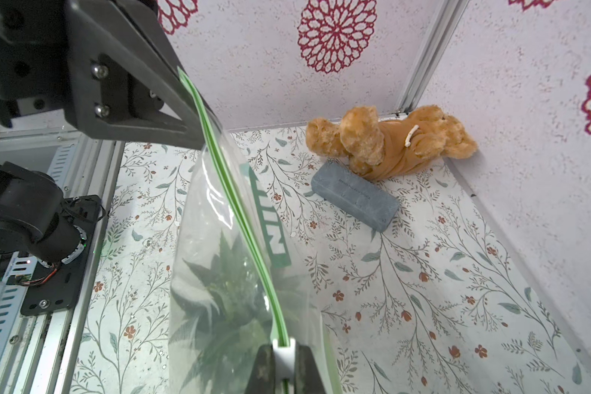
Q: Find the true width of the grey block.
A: Approx. 7.1 centimeters.
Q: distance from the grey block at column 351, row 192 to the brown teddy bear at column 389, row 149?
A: Approx. 9.5 centimeters.
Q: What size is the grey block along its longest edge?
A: Approx. 16.0 centimeters.
